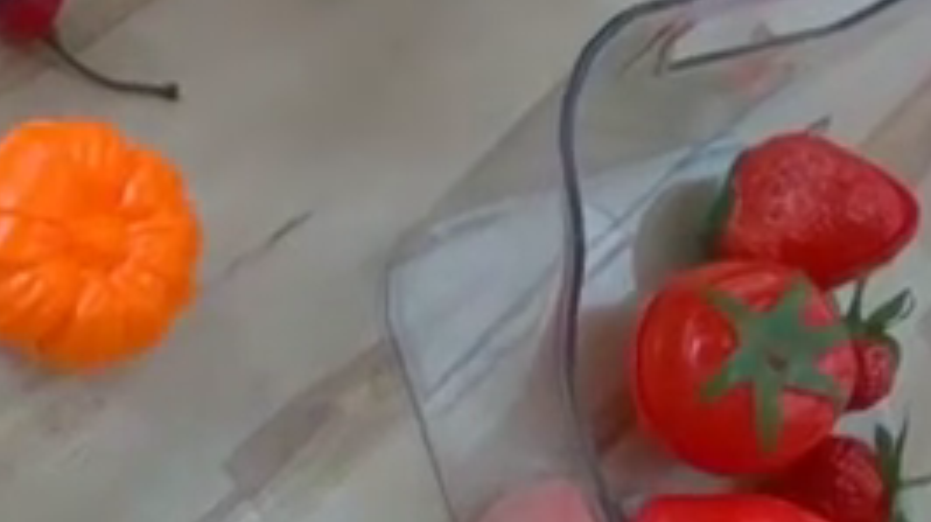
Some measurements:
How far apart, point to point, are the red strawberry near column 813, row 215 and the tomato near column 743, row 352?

5.2 centimetres.

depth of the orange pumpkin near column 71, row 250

22.6 centimetres.

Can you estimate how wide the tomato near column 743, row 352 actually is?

5.3 centimetres.

